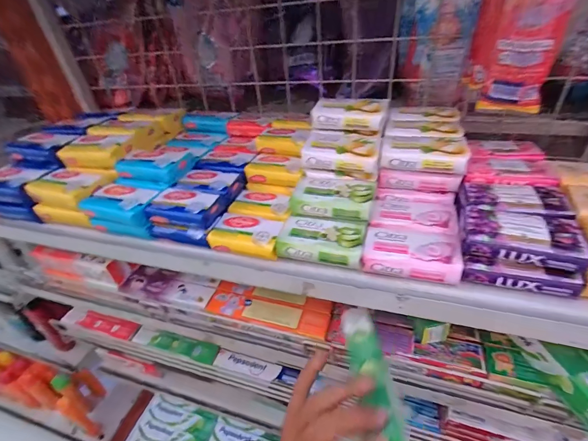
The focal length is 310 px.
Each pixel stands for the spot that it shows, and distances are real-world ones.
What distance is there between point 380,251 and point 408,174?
9.7 cm

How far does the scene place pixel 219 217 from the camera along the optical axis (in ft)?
1.14

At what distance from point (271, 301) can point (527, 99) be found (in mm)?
345

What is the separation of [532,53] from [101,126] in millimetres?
520

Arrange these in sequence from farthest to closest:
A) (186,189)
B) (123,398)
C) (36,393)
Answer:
(123,398), (36,393), (186,189)

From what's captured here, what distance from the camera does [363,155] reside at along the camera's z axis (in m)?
0.32

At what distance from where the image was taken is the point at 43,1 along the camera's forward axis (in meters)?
0.50

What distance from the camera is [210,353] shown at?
531 millimetres

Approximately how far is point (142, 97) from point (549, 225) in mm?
639

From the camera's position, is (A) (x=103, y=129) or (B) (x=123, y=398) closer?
(A) (x=103, y=129)

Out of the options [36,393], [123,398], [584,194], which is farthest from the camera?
[123,398]

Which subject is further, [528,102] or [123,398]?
[123,398]

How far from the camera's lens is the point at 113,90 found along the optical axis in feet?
1.89

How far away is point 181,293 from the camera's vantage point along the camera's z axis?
0.44 metres

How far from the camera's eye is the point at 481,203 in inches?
11.19

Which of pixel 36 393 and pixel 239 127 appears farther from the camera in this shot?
pixel 36 393

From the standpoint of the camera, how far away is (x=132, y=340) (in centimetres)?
56.2

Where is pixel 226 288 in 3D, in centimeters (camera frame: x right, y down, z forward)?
(-9.4, 9.3, 43.2)

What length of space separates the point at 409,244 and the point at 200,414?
0.81 metres

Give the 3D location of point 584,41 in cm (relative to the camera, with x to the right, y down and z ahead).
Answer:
(36.7, -22.6, 39.5)

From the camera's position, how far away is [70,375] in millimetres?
798

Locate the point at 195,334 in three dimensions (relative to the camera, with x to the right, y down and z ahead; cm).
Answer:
(-13.9, 16.1, 44.3)
